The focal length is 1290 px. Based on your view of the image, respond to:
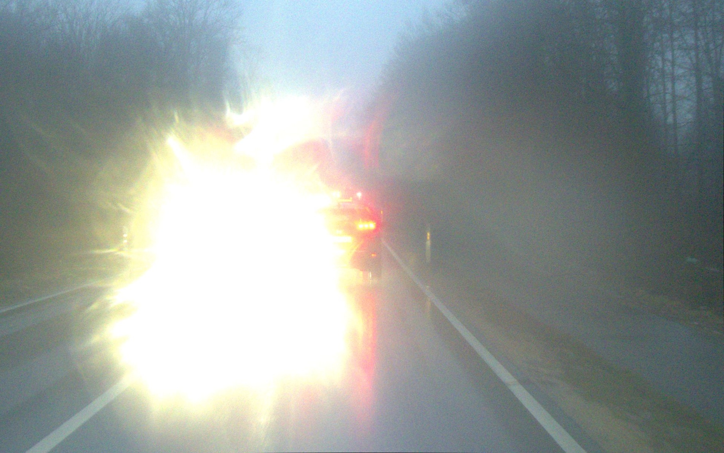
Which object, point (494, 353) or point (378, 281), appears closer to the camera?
point (494, 353)

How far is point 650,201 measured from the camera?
3709cm

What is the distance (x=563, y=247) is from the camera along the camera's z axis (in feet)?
139

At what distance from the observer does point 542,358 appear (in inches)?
533

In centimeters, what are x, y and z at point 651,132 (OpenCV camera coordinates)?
(841, -257, 3726)

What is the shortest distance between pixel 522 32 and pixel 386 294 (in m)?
16.0

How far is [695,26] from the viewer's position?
27.0 metres

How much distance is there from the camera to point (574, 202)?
2165 inches

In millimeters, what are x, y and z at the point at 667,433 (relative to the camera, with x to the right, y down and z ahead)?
(2162, 1476, 9085)

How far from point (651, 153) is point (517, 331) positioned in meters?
22.6

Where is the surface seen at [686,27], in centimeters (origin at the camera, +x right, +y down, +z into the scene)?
(684, -403, 2700)

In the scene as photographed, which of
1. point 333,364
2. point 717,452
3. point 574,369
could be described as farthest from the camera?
point 333,364

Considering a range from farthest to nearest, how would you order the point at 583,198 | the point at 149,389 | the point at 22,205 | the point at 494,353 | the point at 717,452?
the point at 583,198, the point at 22,205, the point at 494,353, the point at 149,389, the point at 717,452

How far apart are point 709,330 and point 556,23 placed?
19619mm

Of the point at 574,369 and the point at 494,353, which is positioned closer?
the point at 574,369

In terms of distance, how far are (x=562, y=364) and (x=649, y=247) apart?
81.4ft

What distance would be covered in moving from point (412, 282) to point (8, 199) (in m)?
21.8

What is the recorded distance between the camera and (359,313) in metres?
25.0

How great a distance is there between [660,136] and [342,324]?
620 inches

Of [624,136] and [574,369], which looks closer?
[574,369]

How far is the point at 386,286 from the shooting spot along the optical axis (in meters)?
25.0

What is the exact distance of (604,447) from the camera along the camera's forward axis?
8580mm

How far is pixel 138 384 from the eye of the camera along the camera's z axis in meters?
11.1
